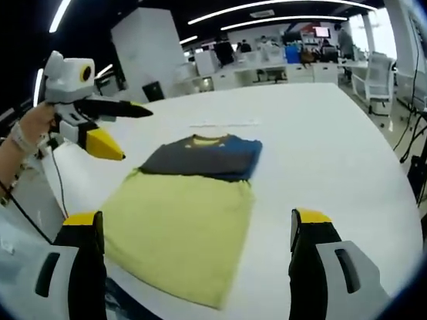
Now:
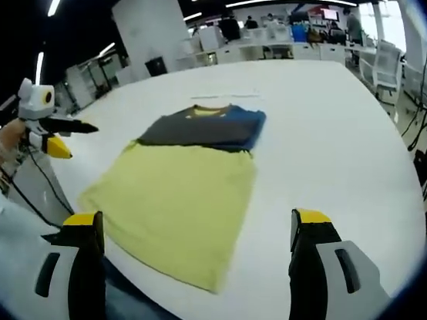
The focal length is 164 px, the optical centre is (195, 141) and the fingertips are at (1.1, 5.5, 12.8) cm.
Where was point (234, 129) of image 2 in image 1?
[233, 159]
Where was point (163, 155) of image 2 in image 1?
[164, 184]
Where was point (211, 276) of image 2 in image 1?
[215, 295]
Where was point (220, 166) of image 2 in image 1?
[220, 196]
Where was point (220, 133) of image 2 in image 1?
[219, 164]
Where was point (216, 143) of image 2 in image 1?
[215, 173]
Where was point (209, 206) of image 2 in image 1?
[211, 233]
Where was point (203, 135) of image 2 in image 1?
[202, 165]
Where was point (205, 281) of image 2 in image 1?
[209, 299]
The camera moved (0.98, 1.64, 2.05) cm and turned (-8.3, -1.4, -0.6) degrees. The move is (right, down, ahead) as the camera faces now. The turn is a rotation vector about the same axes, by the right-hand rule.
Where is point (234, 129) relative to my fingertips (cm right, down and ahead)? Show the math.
In image 1: (233, 159)
Lens distortion: small
With the camera's turn undone = (233, 159) rotated by (8.3, 1.4, 0.6) degrees = (237, 136)
Shift in y = 136 - 129 = 7 px, too small to triangulate
Depth by eye ≈ 36.5 cm
Right of the camera ≈ 8.8 cm
Down from the camera ≈ -2.8 cm
From the fingertips = (right, down, depth) - fingertips = (8.8, -2.8, 36.5) - (1.1, 5.5, 12.8) = (7.7, -8.3, 23.7) cm
Between the fingers? no
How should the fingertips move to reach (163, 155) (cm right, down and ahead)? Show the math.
In image 1: (164, 184)
Lens distortion: small
With the camera's turn undone = (164, 184) rotated by (8.3, 1.4, 0.6) degrees = (169, 159)
Shift in x = 169 - 163 = 6 px, too small to triangulate
Depth by eye ≈ 38.0 cm
Right of the camera ≈ -7.8 cm
Down from the camera ≈ 3.3 cm
From the fingertips = (right, down, depth) - fingertips = (-7.8, 3.3, 38.0) - (1.1, 5.5, 12.8) = (-8.9, -2.2, 25.2) cm
Between the fingers? no
